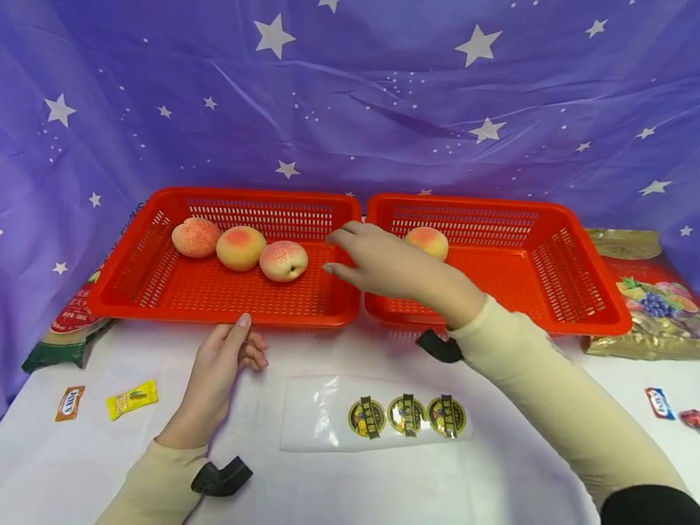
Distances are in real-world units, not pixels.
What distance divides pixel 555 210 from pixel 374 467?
1.676 feet

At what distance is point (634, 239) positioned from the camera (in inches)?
24.89

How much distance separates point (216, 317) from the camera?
52.0 centimetres

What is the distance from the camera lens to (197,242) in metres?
0.543

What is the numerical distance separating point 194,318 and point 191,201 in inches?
8.77

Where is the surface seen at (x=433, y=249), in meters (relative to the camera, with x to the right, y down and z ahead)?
(0.135, -0.024, 0.543)

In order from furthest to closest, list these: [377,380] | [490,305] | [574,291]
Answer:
1. [574,291]
2. [377,380]
3. [490,305]

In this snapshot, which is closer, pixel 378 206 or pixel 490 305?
pixel 490 305

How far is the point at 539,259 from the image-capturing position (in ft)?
1.951

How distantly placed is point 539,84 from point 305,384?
0.537 m

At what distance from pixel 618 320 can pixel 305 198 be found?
19.23 inches

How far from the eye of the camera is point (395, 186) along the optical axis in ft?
1.940

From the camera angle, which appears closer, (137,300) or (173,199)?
(137,300)

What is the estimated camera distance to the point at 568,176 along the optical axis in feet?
1.848

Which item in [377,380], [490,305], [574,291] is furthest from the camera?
[574,291]

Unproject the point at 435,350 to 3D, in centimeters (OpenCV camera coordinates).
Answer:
(9.1, 10.5, 35.8)

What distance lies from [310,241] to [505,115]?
0.377 m

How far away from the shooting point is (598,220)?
0.652 metres

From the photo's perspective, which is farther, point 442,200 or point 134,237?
point 442,200

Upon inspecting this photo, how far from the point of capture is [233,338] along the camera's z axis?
380 mm

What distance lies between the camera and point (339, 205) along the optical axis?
1.843 ft

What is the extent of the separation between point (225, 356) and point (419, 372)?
0.267 m

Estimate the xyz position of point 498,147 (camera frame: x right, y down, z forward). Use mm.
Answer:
(228, -195, 513)
